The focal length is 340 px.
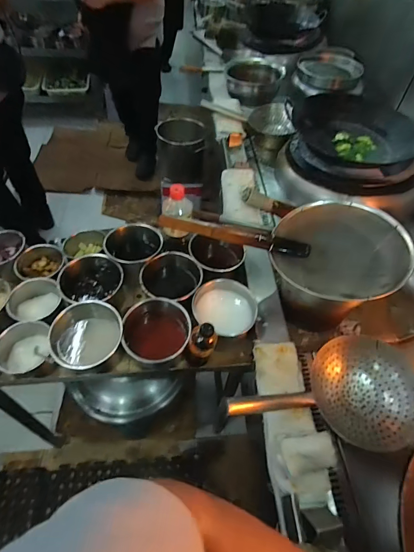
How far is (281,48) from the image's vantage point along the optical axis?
1.889m

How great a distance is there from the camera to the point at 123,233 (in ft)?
3.006

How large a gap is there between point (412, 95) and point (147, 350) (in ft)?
5.010

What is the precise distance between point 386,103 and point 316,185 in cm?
81.0

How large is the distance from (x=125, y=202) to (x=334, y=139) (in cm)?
147.1

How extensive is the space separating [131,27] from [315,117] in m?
1.220

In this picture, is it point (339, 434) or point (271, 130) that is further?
point (271, 130)

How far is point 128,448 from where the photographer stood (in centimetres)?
132.8

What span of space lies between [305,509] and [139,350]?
492 mm

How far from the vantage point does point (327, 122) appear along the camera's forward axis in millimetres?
1230

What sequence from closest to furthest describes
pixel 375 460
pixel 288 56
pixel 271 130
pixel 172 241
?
pixel 375 460 < pixel 172 241 < pixel 271 130 < pixel 288 56

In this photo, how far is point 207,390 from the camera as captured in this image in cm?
137.7

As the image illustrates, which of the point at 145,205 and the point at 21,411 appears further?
the point at 145,205

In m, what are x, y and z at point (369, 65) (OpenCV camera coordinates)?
(0.814, -1.050, 1.646)

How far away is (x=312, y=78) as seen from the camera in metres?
1.711

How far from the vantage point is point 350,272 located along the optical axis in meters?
0.743

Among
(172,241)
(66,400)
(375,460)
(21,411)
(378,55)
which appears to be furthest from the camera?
(378,55)

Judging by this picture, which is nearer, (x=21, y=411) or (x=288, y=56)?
(x=21, y=411)

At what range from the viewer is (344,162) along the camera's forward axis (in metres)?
1.150

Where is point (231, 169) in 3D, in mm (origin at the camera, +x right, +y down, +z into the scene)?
(86, -370, 1159)

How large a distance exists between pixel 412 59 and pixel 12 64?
170.2cm

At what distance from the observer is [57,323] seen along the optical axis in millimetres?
740

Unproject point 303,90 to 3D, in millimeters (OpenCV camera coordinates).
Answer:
(490, -944, 1682)
